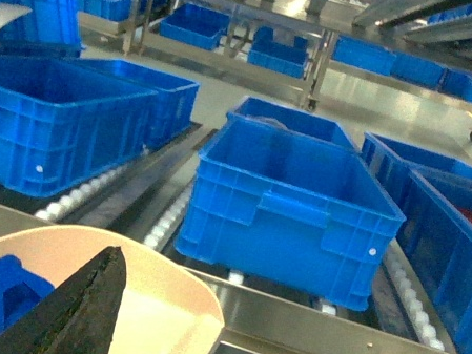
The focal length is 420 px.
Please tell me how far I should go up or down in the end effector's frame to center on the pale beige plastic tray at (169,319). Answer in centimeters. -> 20.6cm down
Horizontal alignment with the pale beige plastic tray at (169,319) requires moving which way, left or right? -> left
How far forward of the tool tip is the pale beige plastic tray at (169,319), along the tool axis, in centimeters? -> 13.0cm
